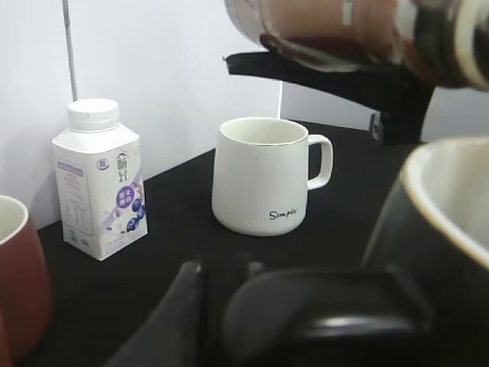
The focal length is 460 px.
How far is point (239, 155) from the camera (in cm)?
40.2
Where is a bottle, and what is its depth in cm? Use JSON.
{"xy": [97, 153], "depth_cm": 35.1}
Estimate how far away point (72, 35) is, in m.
0.41
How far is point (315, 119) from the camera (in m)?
0.77
